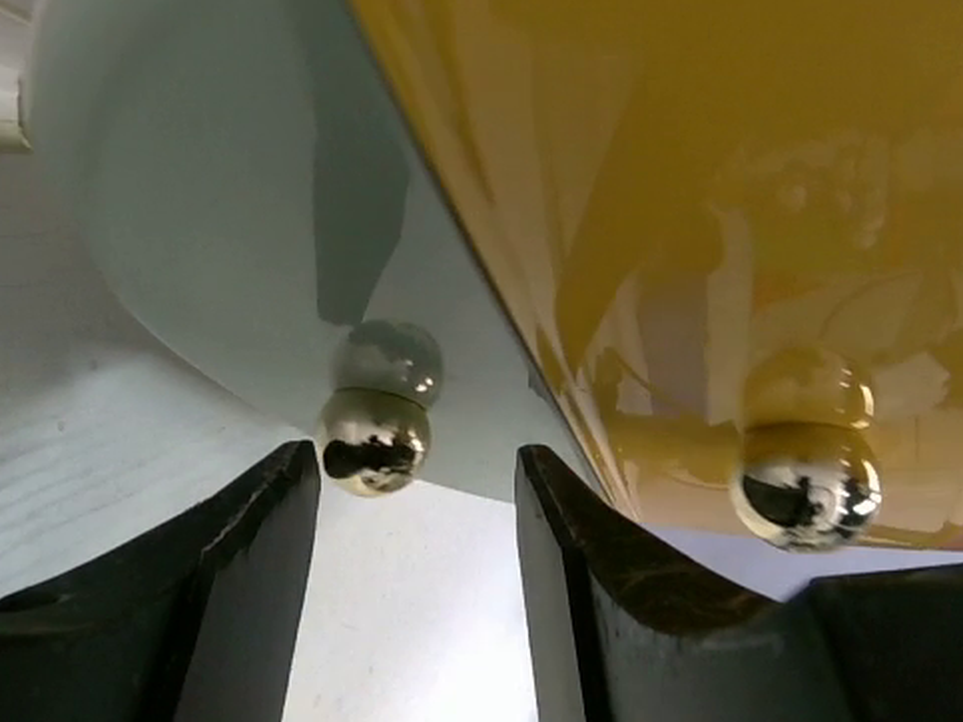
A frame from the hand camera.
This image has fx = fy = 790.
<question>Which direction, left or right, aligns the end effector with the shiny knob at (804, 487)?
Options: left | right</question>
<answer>right</answer>
